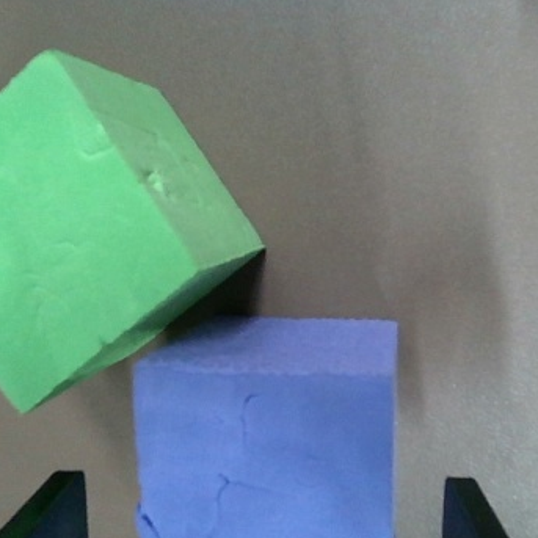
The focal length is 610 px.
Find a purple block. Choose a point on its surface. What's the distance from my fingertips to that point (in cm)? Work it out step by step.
Where the fingertips would meet: at (266, 507), depth ≈ 16.4 cm
Purple block: at (265, 413), depth ≈ 13.4 cm
Ahead = object depth - fingertip depth = 13.4 - 16.4 = -3.0 cm
Right of the fingertips ≈ 0.2 cm
Down from the fingertips ≈ -3.3 cm
Distance = √(ahead² + right² + down²) = √((-3.0)² + 0.2² + (-3.3)²) = 4.5 cm
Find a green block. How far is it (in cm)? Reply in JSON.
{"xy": [71, 220], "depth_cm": 13.4}
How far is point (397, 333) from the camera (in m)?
0.17
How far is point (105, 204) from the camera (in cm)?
13.2
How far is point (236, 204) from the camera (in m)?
0.19
